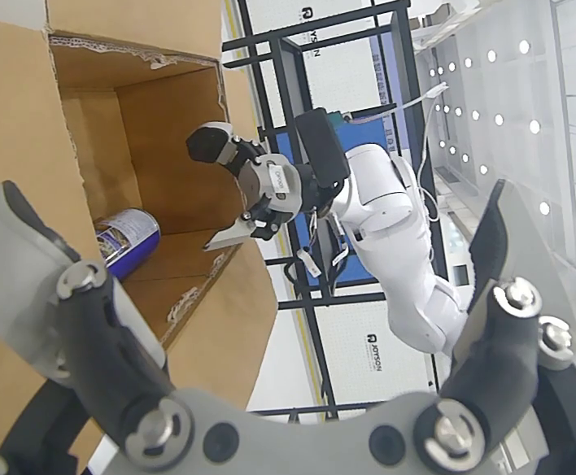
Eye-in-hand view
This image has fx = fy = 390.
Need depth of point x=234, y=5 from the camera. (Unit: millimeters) Roughly 2902 mm.
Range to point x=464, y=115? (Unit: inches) Estimated at 230.3 in.
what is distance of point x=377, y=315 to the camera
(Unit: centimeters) Roughly 351.3 cm from the viewpoint.
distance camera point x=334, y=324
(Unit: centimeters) Somewhere near 362.4 cm.
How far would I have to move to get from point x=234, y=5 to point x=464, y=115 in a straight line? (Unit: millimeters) The distance is about 4391 mm.
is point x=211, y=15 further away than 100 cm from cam No.
